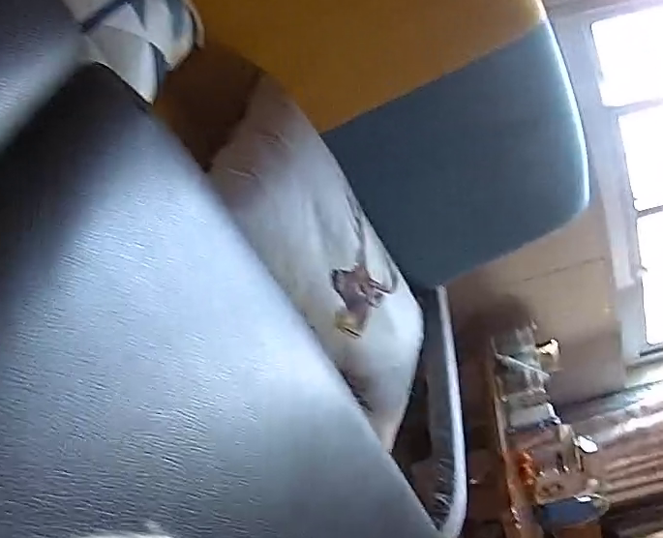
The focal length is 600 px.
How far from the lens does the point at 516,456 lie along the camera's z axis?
1309 millimetres

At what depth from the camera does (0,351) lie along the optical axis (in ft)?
0.540

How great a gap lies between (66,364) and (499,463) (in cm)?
111.9

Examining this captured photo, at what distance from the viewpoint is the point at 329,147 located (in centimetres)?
85.3

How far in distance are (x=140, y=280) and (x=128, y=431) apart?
0.070 m

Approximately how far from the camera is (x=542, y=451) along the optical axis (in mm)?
1353

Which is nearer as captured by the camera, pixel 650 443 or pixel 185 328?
pixel 185 328

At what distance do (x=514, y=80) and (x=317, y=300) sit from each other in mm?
461

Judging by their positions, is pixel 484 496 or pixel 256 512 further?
pixel 484 496

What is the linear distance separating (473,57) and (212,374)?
27.59 inches

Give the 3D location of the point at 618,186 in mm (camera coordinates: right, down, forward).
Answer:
(669, -224, 1277)

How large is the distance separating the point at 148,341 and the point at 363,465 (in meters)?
0.237

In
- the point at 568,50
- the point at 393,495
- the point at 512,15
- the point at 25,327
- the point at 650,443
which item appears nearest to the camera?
the point at 25,327

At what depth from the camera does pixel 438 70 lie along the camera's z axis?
2.675ft

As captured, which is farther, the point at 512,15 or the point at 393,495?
the point at 512,15

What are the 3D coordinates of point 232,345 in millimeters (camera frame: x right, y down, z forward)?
(-51, 39, 301)

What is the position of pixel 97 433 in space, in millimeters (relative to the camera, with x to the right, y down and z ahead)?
(-82, 56, 192)

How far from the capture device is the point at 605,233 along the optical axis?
4.402 ft

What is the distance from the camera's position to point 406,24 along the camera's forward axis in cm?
76.8

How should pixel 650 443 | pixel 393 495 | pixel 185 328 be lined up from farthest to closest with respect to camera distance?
1. pixel 650 443
2. pixel 393 495
3. pixel 185 328

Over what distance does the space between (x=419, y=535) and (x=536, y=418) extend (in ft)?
2.964

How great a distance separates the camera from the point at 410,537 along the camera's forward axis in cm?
48.0

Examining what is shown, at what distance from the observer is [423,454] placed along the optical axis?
85.1 centimetres
